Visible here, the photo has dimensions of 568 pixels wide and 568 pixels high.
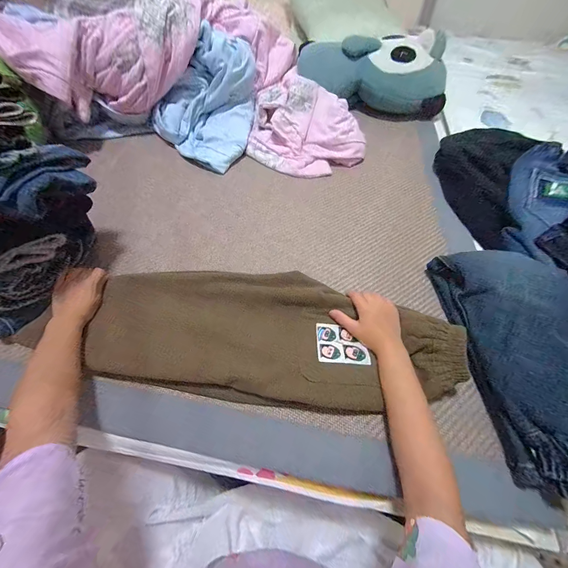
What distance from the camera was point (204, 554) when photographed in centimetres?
36.0

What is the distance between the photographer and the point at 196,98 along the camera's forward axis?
2.468 ft

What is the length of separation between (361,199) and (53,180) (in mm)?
582

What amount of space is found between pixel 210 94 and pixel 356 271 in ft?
2.236

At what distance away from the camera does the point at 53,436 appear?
272mm

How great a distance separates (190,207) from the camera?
0.616 m

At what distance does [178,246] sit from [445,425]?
55.3 cm

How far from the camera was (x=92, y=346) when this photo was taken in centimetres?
40.8

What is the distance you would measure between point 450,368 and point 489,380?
6.4cm

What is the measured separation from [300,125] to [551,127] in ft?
2.854

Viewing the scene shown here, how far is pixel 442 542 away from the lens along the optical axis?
220 millimetres

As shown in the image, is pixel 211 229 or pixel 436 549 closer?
pixel 436 549

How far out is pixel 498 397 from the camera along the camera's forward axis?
13.32 inches

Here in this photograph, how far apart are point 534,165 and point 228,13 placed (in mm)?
929

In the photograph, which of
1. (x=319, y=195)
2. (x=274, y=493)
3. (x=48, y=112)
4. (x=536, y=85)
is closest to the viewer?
(x=274, y=493)

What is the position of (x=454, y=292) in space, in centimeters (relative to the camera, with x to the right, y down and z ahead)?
(28.1, 1.3, 42.7)

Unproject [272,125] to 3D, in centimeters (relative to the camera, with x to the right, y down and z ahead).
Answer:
(-3.2, -44.7, 72.9)

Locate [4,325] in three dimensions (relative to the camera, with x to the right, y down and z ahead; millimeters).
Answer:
(-431, 64, 400)

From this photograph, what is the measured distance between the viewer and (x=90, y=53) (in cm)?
65.1

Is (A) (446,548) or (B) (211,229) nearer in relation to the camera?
(A) (446,548)

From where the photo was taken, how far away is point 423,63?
2.709 ft

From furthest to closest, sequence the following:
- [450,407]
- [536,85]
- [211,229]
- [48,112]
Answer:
[536,85]
[48,112]
[211,229]
[450,407]

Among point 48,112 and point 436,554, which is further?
point 48,112
